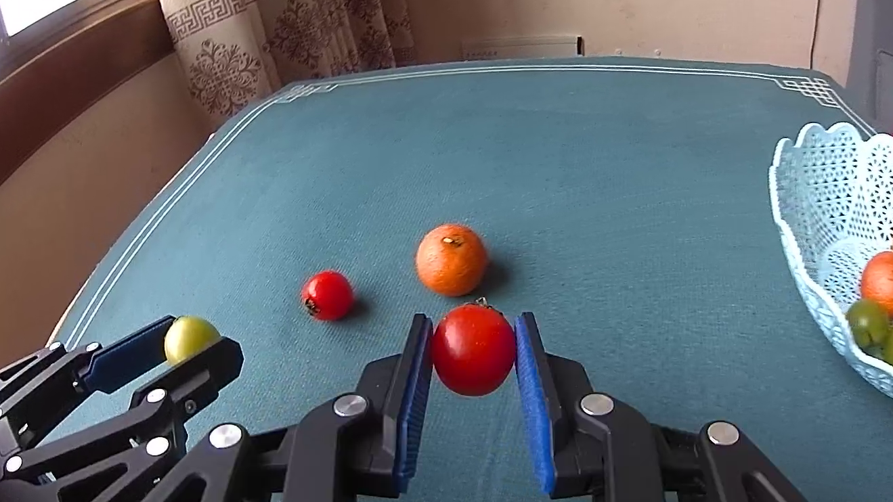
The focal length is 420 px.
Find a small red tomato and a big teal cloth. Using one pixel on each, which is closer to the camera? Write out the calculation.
Small red tomato: pixel (328, 295), depth ≈ 21.9 cm
Big teal cloth: pixel (611, 151), depth ≈ 31.2 cm
Depths: 21.9 < 31.2
Answer: small red tomato
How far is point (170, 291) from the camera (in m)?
0.26
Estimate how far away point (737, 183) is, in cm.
26.2
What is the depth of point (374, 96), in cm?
45.5
